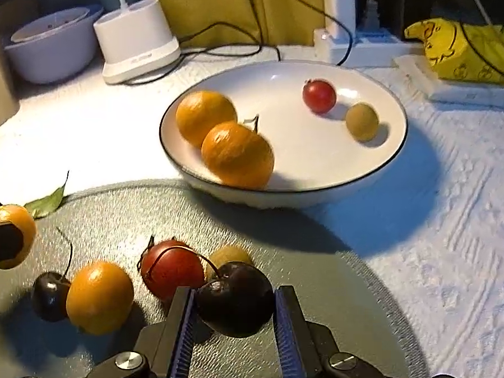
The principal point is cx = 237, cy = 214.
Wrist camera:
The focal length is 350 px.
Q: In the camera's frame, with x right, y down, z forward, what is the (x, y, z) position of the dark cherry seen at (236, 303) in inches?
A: (0.0, 1.3, 4.4)
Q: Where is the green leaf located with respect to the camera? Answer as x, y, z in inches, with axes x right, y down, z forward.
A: (-5.5, 0.0, 9.3)
